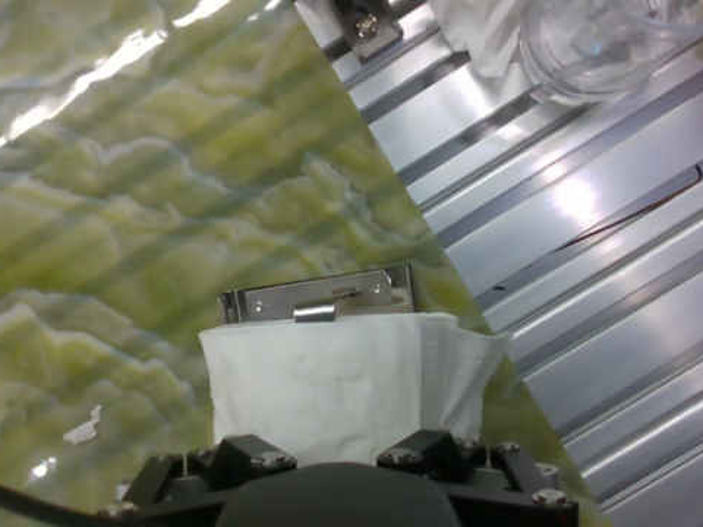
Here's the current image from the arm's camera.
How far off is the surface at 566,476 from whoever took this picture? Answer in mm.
Looks like 349 mm.
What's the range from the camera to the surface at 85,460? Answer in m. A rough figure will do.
Around 0.36 m.
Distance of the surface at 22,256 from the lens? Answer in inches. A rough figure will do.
The camera is 15 in from the surface at 22,256.
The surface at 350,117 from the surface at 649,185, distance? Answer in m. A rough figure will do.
Roughly 0.16 m.
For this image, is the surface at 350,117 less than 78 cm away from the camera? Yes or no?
Yes
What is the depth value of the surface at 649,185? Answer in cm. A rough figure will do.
Somewhere near 35 cm.
